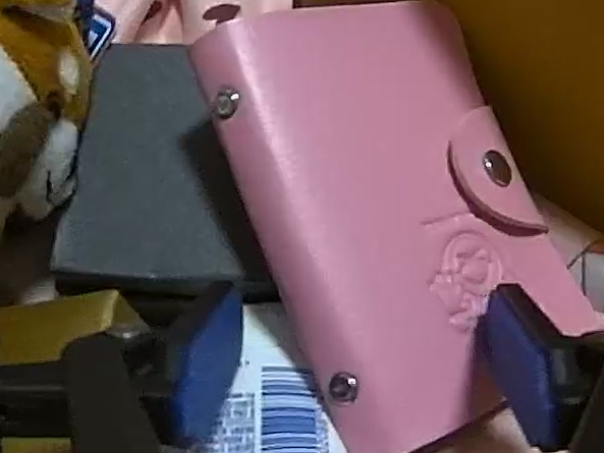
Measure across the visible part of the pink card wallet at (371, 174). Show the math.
True size ≈ 10.2 cm
Edge pixels: (286, 11), (493, 407)
Size in the image = √((493 − 286)² + (407 − 11)²) = 447 px
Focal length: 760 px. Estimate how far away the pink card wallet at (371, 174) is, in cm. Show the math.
Depth = focal length × true size ÷ size in the image = 760 × 10.2 ÷ 447 = 17.3 cm
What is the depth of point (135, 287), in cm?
16.9
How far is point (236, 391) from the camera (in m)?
0.153
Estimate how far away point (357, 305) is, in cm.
15.3
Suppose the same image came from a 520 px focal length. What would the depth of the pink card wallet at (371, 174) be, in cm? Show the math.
Depth = focal length × true size ÷ size in the image = 520 × 10.2 ÷ 447 = 11.9 cm
